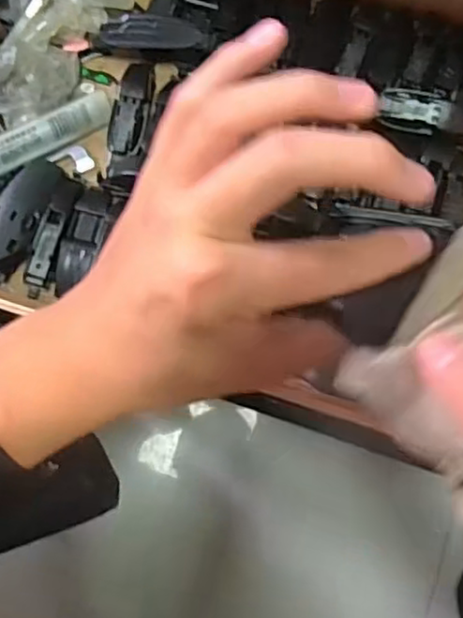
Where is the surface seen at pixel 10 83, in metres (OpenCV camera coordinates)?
(-0.142, -0.145, 0.412)

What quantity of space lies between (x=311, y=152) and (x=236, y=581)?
0.727m

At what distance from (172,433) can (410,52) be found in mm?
584

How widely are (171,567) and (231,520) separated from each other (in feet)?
0.306

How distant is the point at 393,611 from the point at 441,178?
0.568 meters

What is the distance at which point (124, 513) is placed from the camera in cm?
87.7

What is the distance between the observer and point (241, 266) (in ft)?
0.677

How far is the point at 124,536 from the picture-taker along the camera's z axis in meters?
0.871

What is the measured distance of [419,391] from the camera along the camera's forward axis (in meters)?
0.225

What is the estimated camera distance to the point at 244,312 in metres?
0.212

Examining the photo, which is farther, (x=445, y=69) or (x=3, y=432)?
(x=445, y=69)

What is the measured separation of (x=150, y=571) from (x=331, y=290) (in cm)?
72.6

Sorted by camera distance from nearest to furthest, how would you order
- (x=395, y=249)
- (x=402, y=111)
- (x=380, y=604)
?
(x=395, y=249) → (x=402, y=111) → (x=380, y=604)

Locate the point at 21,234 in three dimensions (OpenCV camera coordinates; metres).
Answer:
(-0.128, -0.045, 0.399)

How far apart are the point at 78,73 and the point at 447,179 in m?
0.249

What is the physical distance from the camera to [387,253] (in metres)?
0.226

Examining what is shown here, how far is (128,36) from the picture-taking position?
418 mm

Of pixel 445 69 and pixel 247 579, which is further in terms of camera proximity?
pixel 247 579

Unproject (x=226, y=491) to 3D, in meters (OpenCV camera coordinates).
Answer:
(-0.007, 0.222, 0.849)

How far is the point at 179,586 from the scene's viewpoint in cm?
83.5

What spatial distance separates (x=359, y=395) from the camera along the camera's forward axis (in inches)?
8.88

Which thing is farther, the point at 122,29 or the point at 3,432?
the point at 122,29

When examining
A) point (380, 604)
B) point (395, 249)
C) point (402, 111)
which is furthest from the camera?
point (380, 604)
